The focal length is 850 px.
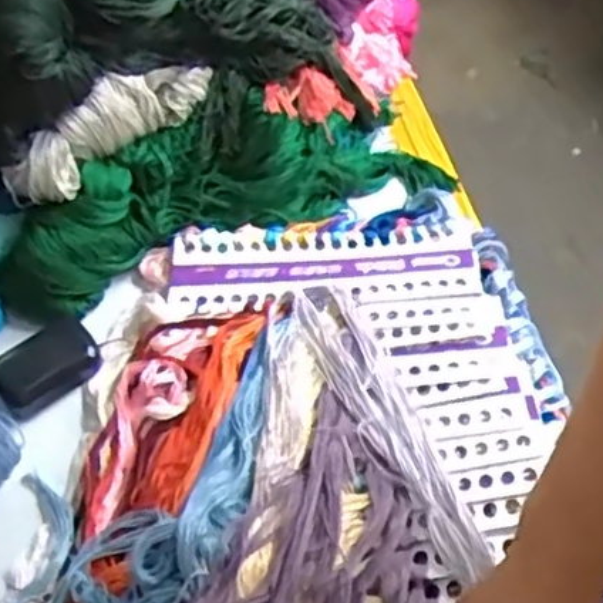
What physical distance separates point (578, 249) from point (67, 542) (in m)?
1.344

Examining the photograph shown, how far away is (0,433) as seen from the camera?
23.63 inches

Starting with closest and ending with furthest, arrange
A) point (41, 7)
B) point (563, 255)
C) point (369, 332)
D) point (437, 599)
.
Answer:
point (437, 599), point (41, 7), point (369, 332), point (563, 255)

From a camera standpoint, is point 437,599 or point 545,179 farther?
point 545,179

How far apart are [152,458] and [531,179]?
1307 mm

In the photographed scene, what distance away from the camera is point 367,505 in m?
0.540

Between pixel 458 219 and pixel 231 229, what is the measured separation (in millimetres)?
191

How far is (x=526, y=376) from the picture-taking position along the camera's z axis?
1.919 feet

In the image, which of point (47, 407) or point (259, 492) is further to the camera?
point (47, 407)

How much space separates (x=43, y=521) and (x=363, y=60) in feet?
1.695

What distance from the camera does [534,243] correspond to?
167.2cm

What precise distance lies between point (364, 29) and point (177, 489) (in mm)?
522

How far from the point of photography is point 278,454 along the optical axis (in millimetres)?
560

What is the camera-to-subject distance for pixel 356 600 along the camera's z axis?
1.615 feet

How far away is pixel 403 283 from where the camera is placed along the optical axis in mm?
662

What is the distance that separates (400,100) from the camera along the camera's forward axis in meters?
0.825

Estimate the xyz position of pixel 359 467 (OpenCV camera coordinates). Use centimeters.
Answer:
(3.8, 10.9, 55.5)

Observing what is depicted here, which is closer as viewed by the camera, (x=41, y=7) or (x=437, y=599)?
(x=437, y=599)

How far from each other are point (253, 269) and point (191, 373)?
0.116m

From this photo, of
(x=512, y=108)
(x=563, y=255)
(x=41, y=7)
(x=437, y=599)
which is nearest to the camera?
(x=437, y=599)

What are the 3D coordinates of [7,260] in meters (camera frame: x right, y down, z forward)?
(-0.234, -0.032, 0.674)

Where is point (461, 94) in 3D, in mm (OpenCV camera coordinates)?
(359, -464, 1896)

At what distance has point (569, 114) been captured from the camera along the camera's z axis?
1753 mm
